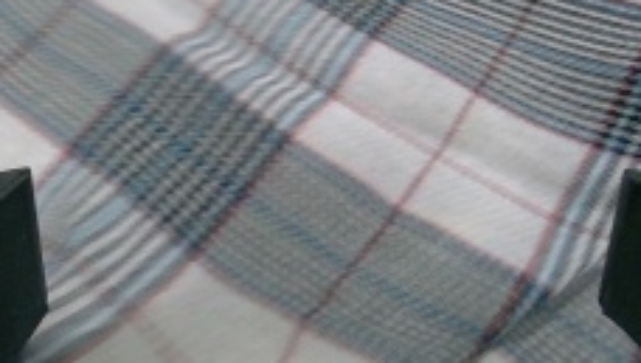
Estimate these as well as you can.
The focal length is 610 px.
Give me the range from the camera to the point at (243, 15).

The point at (243, 15) sits about 15.4 cm away.

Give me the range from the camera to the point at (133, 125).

The point at (133, 125) sits about 13.4 cm away.

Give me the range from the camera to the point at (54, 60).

The point at (54, 60) sits about 14.2 cm away.

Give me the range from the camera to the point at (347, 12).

The point at (347, 12) sits about 16.3 cm away.

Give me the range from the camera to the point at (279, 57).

The point at (279, 57) sits about 14.9 cm away.

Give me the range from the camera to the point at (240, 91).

The point at (240, 91) sits about 14.2 cm away.

